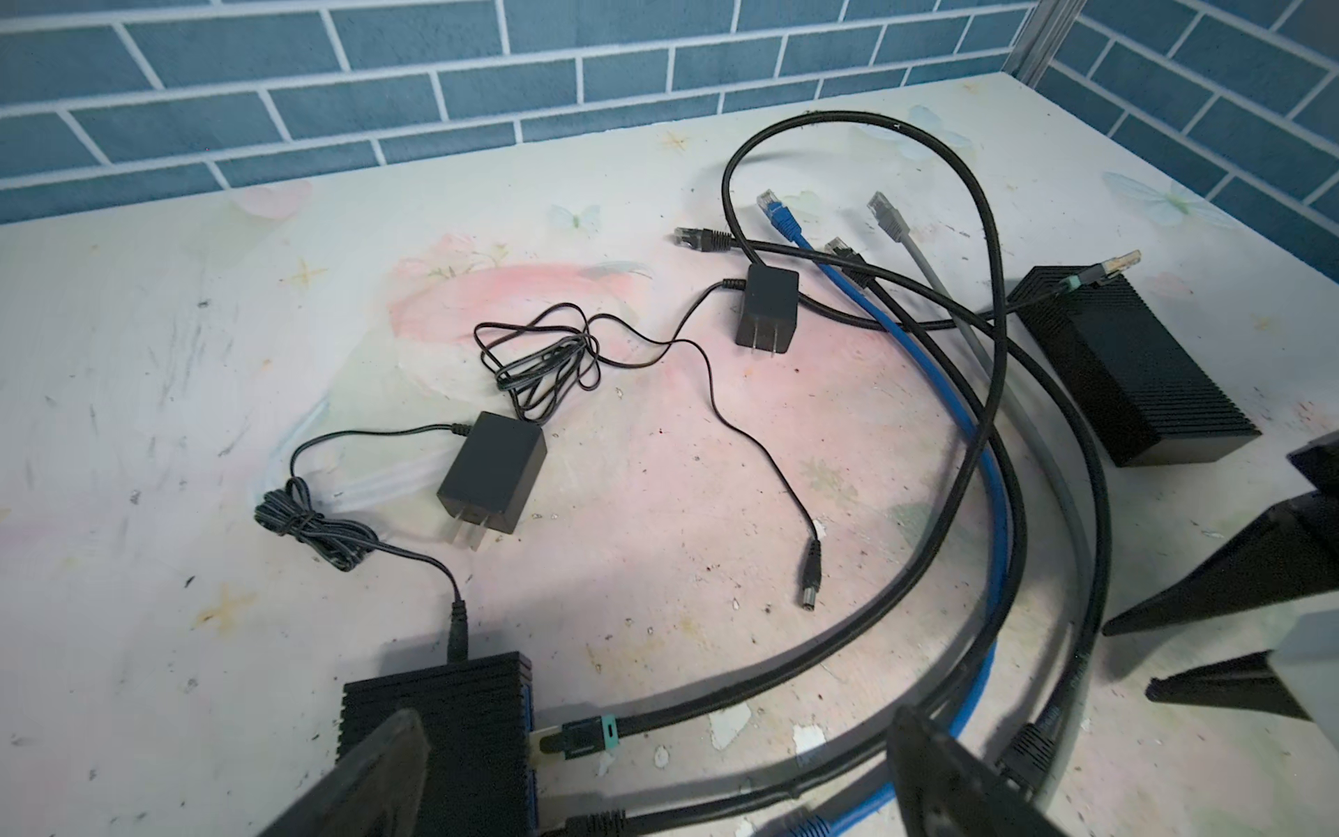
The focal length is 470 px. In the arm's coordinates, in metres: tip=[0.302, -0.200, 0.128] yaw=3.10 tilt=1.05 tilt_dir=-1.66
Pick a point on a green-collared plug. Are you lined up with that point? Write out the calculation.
Green-collared plug: at (580, 741)
Spot straight below the gripper: (624, 760)
Error right in the picture ≈ -0.017 m
Error up in the picture ≈ 0.006 m
Picture right, in the arm's axes = (cos(yaw), sin(yaw)) = (cos(3.10), sin(3.10)) = (-0.999, 0.042)
Picture up, in the arm's axes = (-sin(yaw), cos(yaw)) = (-0.042, -0.999)
Move = error right × picture right + error up × picture up = -0.017 × (-0.999, 0.042) + 0.006 × (-0.042, -0.999) = (0.017, -0.007) m
Goal = tip + move = (0.302, -0.200) + (0.017, -0.007) = (0.319, -0.207) m
Distance to move = √(0.017² + (-0.007)²) = 0.018 m
Lined up (within 0.02 m)? 0.018 < 0.02, so yes
